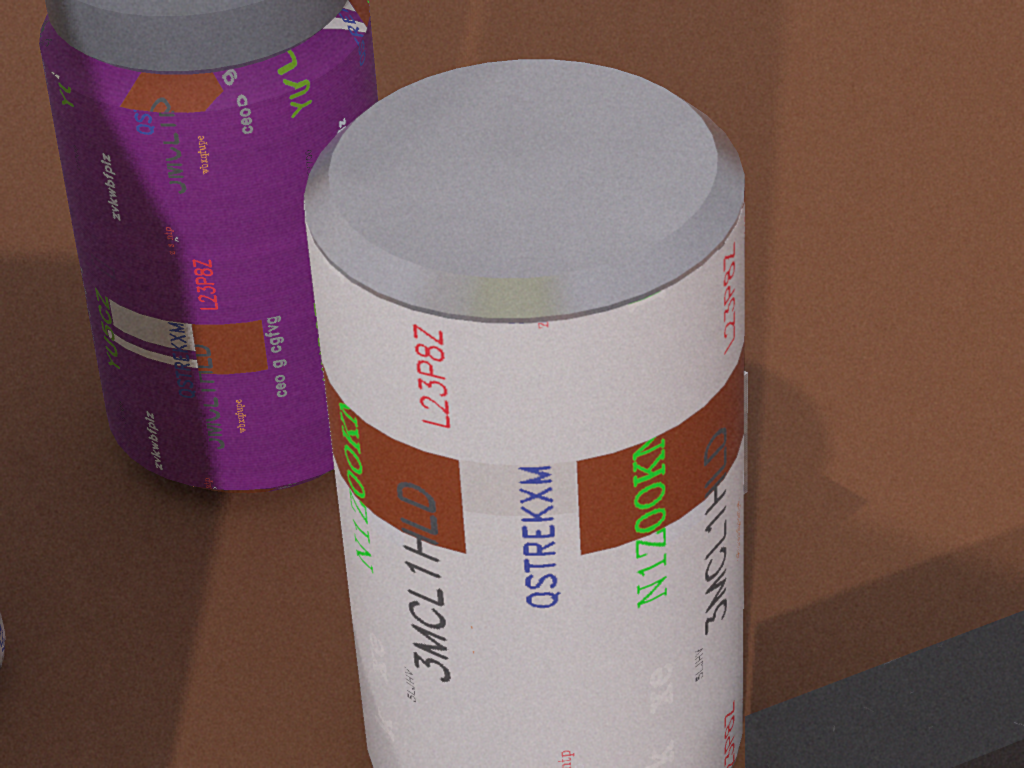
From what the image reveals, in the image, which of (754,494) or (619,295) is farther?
(754,494)

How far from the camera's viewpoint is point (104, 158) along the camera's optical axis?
49.0 cm

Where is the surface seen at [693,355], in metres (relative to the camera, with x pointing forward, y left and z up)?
(0.402, -0.027, 0.004)

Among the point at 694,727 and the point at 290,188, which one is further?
the point at 290,188

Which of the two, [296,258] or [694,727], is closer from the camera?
[694,727]

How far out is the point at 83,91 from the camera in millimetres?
484

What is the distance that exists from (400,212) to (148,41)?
0.093 metres

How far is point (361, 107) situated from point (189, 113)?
3.6cm

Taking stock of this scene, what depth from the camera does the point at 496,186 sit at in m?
0.404

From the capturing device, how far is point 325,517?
53.3 cm

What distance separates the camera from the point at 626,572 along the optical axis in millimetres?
419

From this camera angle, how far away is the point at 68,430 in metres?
0.558

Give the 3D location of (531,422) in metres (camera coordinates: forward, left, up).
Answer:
(0.397, -0.003, -0.006)

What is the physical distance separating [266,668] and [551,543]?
0.351 feet

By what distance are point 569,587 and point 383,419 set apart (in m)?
0.039

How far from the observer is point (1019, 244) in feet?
1.943

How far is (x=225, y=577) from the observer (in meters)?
0.521
